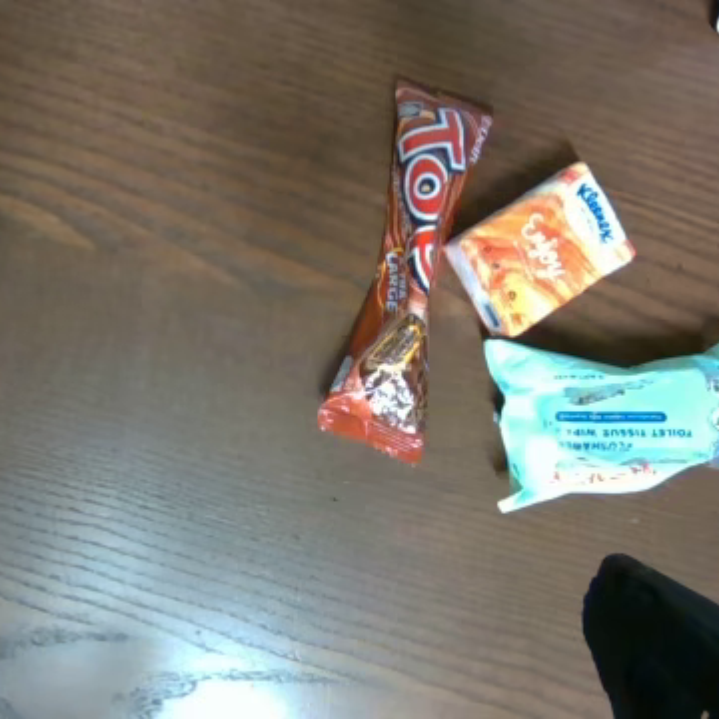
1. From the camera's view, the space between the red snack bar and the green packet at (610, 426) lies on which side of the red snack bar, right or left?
right
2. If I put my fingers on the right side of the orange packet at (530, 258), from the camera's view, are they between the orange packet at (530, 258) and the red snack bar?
no
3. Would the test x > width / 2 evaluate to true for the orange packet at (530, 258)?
yes
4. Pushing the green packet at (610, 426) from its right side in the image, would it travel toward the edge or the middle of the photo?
the middle
